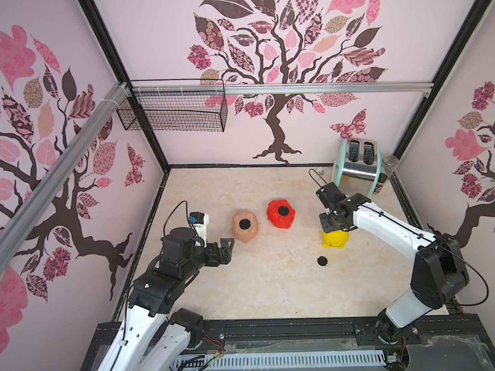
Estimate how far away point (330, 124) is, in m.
1.130
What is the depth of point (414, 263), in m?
0.471
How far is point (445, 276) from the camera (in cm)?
47.1
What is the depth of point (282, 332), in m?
0.767
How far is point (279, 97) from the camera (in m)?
1.006
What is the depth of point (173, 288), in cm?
47.7
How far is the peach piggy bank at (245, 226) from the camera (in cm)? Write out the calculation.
Actual span ≈ 12.9 cm
Edge pixels: (245, 210), (245, 242)
Span in the image = 242 - 210 = 32 px
Focal length ≈ 240 px
Distance = focal length · actual span / span in the image = 240 · 12.9 / 32 = 96.8 cm
